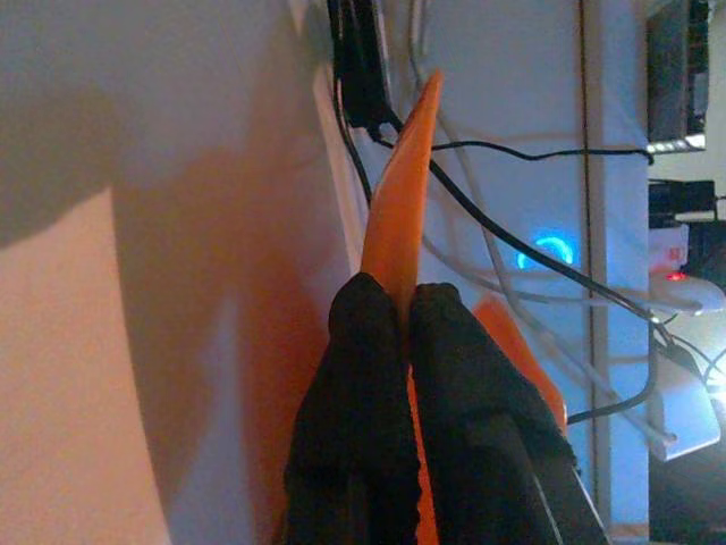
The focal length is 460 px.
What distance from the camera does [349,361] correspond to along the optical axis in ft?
0.231

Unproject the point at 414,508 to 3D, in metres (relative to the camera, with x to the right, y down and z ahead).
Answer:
(0.006, 0.031, 0.059)

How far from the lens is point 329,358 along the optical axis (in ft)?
0.241

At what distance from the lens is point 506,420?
2.41 inches

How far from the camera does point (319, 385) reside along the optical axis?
0.069 m

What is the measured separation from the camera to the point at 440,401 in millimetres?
65

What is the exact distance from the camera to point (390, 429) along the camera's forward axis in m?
0.060

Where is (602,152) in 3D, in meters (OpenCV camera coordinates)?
(0.210, -0.106, 0.404)

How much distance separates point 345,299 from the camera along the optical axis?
3.48 inches

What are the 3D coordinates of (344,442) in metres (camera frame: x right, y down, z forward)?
(-0.003, 0.022, 0.060)

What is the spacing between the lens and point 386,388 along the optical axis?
0.066 meters

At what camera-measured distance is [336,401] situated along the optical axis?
6.5cm
